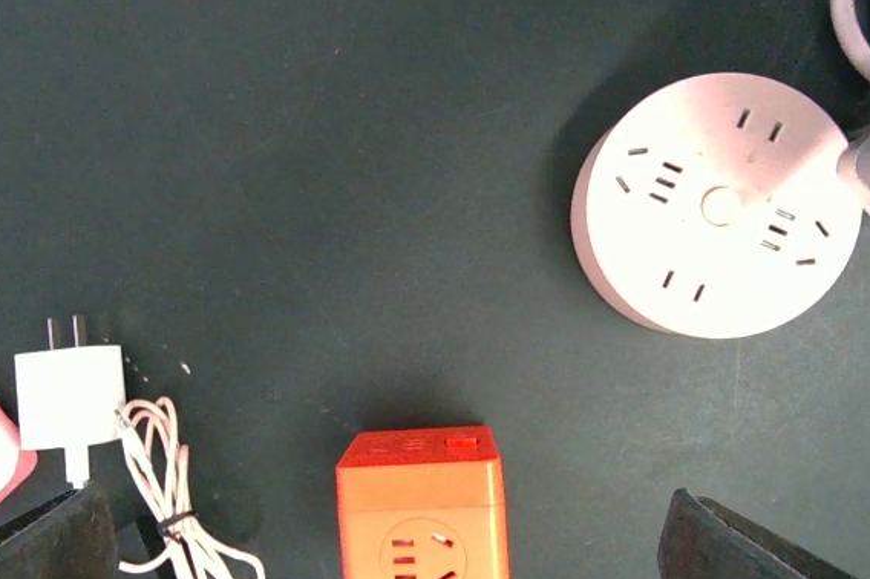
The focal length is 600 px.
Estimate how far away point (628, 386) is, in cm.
26.0
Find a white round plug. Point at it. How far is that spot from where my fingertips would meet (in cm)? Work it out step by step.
Where the fingertips would meet: pixel (388, 527), depth ≈ 9.6 cm
White round plug: pixel (714, 219), depth ≈ 22.6 cm
Ahead = object depth - fingertip depth = 22.6 - 9.6 = 13.0 cm
Right of the fingertips ≈ 12.5 cm
Down from the fingertips ≈ -7.1 cm
Total distance = √(ahead² + right² + down²) = √(13.0² + 12.5² + (-7.1)²) = 19.4 cm
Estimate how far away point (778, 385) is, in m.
0.254
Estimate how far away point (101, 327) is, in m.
0.283
